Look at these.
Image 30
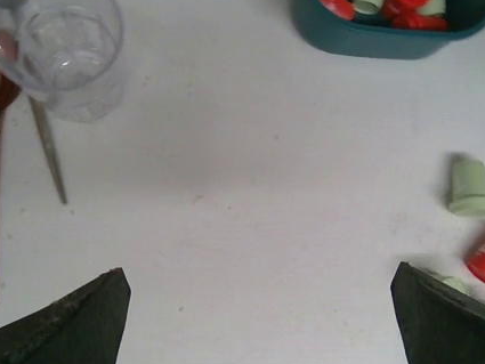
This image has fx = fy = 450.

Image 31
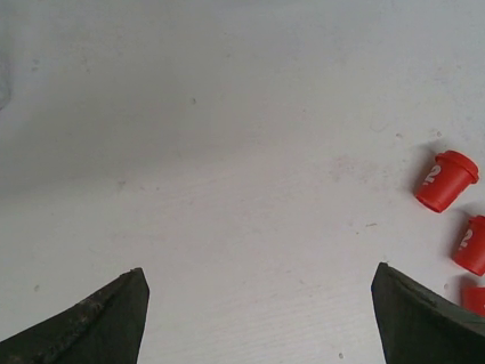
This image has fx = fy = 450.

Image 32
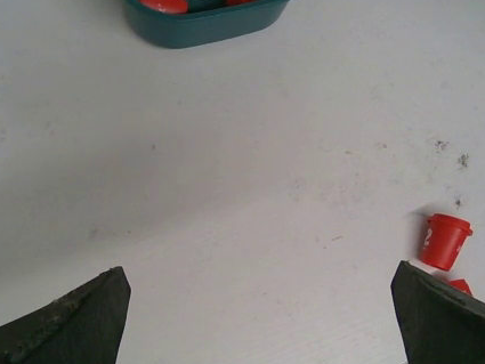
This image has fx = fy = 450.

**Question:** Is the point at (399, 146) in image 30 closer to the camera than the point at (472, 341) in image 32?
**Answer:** no

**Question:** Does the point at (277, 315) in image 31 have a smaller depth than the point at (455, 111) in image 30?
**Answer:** yes

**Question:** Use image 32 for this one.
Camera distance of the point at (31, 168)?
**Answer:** 34.7 centimetres

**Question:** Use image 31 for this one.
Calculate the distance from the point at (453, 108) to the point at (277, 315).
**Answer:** 22.7 centimetres

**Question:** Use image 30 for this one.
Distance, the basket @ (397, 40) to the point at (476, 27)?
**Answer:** 6.0 centimetres

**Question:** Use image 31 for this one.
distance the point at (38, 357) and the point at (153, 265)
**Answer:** 25.5 centimetres

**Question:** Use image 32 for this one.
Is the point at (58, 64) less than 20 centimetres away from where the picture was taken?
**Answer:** no

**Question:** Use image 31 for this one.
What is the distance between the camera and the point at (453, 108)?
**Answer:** 38.3 centimetres

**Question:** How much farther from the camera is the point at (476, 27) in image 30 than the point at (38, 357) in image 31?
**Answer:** 27.5 centimetres

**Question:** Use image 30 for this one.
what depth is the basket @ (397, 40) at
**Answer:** 35.5 centimetres

